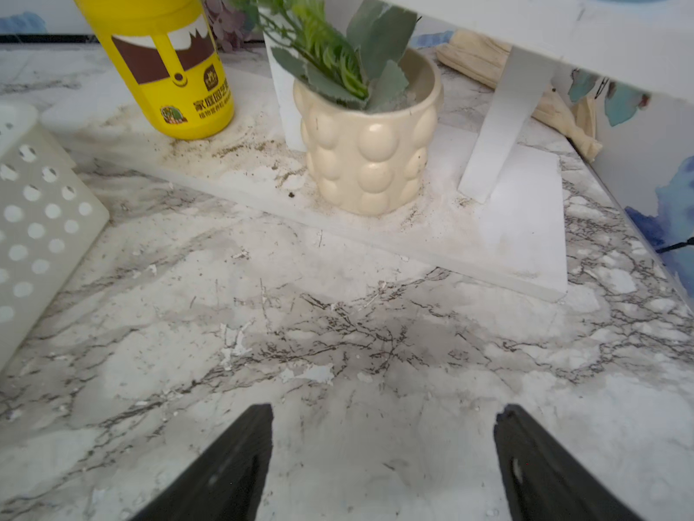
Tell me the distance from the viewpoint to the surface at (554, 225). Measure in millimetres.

It's about 228 millimetres away.

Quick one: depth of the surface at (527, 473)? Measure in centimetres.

It's 7.9 centimetres away.

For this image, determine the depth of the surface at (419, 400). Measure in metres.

Its depth is about 0.175 metres.

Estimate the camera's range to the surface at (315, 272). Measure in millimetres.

The surface at (315, 272) sits about 221 millimetres away.

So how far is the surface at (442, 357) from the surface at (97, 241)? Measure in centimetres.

Roughly 25.9 centimetres.

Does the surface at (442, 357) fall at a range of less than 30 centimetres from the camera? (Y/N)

Y

